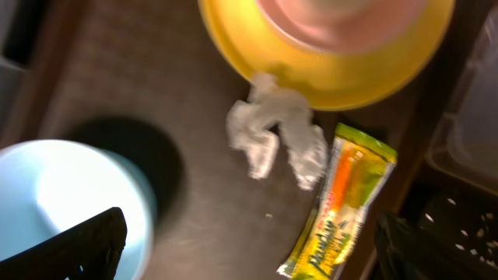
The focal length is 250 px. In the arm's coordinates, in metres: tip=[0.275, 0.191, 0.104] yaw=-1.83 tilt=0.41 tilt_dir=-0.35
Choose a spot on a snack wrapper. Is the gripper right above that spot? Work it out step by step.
Snack wrapper: at (342, 206)
Where the gripper would land: (241, 178)
Gap right in the image ≈ 0.079 m
Gap up in the image ≈ -0.019 m
Image right, in the arm's axes = (cos(yaw), sin(yaw)) = (cos(-1.83), sin(-1.83)) = (-0.256, -0.967)
Image up, in the arm's axes = (-sin(yaw), cos(yaw)) = (0.967, -0.256)
Move = gap right × image right + gap up × image up = 0.079 × (-0.256, -0.967) + (-0.019) × (0.967, -0.256) = (-0.039, -0.072) m
New position = tip + move = (0.275, 0.191) + (-0.039, -0.072) = (0.236, 0.119) m
Distance to move = √((-0.039)² + (-0.072)²) = 0.082 m
Lined up (within 0.02 m)? 0.082 ≥ 0.02, so no
